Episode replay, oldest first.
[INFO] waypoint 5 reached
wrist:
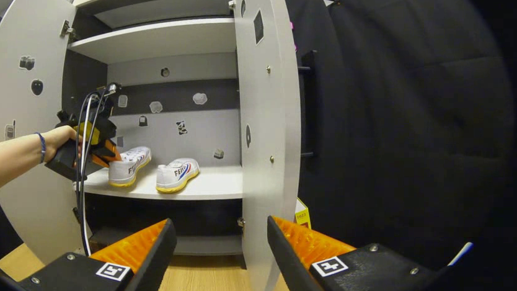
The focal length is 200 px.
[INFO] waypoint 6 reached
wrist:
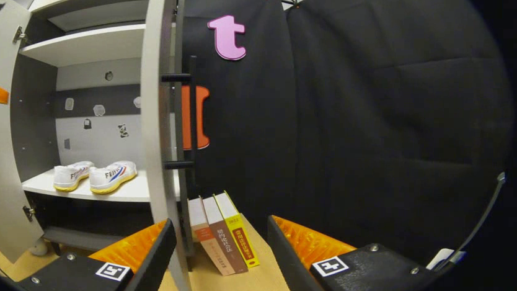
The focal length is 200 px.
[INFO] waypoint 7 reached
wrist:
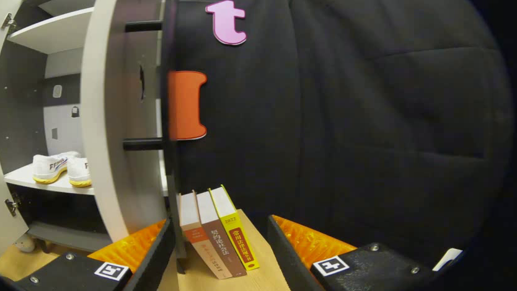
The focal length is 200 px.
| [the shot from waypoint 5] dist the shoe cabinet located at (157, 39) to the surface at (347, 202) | 1171 mm |
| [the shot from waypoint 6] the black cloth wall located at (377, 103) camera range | 714 mm |
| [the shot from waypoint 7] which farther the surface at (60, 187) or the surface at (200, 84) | the surface at (200, 84) |
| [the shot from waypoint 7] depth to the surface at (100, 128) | 94 mm |
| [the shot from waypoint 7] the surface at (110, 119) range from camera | 104 mm |
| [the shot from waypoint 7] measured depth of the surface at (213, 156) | 779 mm |
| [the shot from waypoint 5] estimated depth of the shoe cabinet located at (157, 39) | 439 mm |
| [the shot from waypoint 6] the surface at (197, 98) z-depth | 756 mm |
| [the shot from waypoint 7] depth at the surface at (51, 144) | 432 mm |
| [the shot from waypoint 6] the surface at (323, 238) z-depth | 117 mm |
